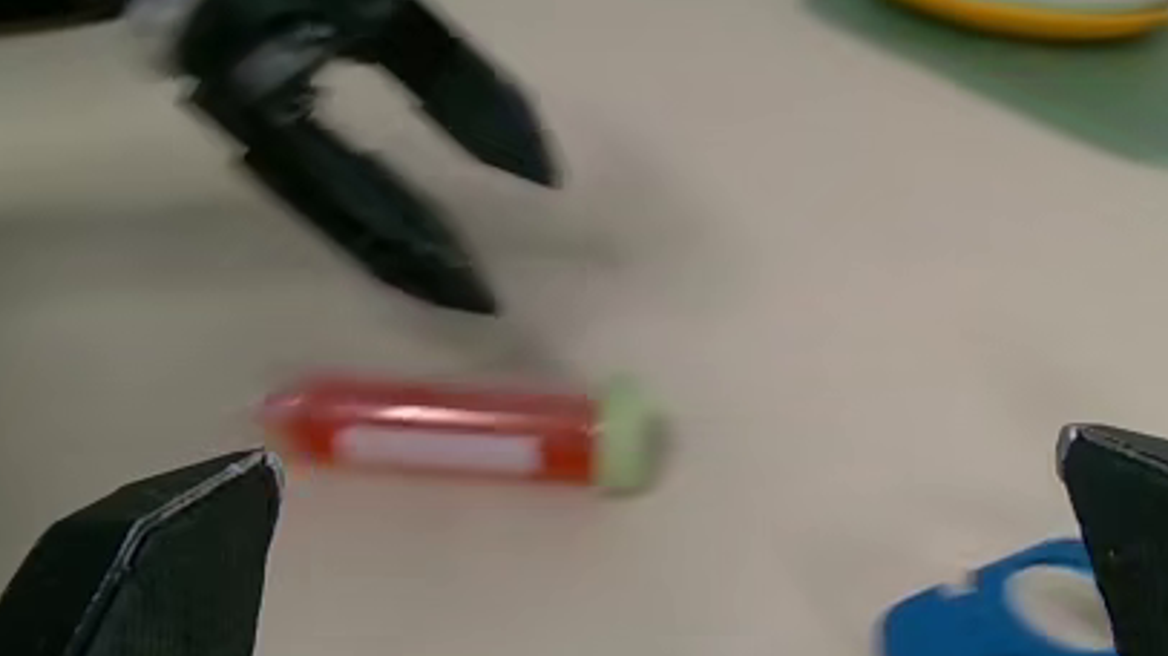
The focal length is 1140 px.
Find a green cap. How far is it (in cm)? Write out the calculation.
Pixel: (628, 456)
Endpoints: (628, 381), (628, 493)
Apparent span = 493 - 381 = 112 px
Actual span ≈ 3.2 cm
Depth = focal length * actual span / apparent span = 1140 * 3.2 / 112 = 32.6 cm
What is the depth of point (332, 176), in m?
0.29
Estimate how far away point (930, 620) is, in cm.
23.9
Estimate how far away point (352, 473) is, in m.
0.33
